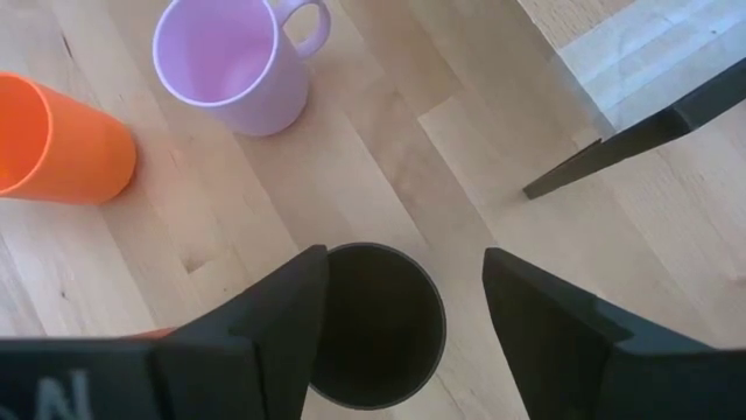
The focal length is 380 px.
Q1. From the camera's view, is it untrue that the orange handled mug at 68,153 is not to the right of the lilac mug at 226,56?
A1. no

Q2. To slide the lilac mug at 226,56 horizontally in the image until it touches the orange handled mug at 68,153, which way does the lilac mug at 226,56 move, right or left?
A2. left

